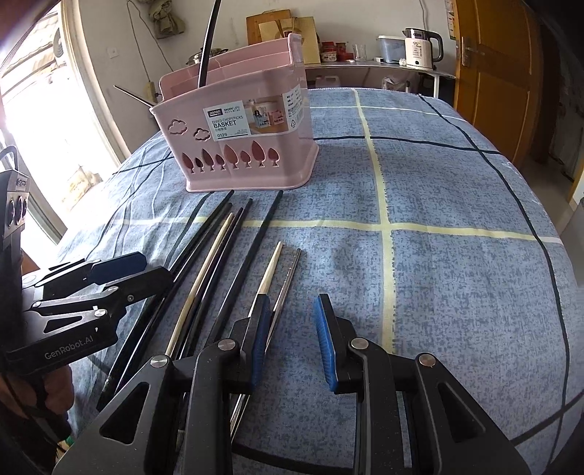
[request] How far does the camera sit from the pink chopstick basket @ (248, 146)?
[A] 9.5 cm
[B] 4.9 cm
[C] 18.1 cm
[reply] C
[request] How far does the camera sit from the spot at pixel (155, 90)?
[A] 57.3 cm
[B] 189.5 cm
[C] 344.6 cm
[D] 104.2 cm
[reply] D
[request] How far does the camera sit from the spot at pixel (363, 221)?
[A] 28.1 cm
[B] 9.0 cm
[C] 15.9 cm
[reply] C
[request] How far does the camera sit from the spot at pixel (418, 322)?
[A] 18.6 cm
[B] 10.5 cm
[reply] B
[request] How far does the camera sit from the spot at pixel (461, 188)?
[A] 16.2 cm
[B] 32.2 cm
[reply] A
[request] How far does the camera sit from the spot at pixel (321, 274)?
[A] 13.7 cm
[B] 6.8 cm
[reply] A
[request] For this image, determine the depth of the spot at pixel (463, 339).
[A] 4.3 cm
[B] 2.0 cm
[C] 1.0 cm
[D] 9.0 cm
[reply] D
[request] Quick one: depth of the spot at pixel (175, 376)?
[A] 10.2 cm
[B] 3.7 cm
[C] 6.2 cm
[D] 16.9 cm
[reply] C
